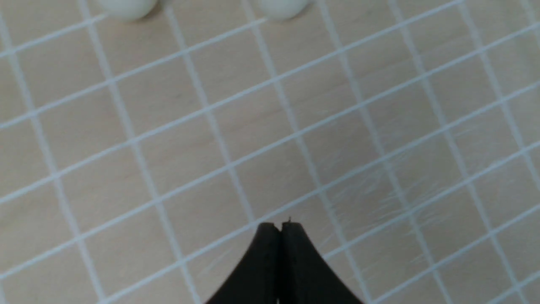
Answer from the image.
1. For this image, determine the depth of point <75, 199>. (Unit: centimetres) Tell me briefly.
Looking through the camera, point <75, 199> is about 22.7 cm away.
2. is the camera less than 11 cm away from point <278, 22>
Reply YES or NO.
NO.
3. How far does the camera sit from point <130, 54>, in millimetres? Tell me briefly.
The camera sees point <130, 54> at a depth of 240 mm.
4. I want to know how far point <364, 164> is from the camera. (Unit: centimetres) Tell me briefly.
Point <364, 164> sits 25.4 cm from the camera.
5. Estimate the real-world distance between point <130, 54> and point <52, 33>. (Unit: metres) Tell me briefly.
The Euclidean distance from point <130, 54> to point <52, 33> measures 0.048 m.
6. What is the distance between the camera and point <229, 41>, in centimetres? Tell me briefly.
Measured from the camera, point <229, 41> is 25.0 cm away.
